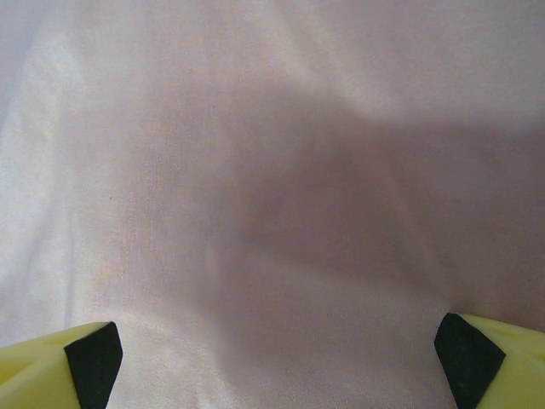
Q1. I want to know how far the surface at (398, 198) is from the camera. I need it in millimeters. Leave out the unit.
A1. 96

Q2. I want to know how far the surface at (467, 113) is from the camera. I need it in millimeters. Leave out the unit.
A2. 88

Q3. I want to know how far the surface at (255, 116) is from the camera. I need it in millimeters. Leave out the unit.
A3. 114

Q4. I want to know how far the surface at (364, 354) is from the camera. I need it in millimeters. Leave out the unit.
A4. 102

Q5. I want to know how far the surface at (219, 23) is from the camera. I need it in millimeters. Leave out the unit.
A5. 117

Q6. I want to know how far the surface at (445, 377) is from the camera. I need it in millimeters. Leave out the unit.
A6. 93

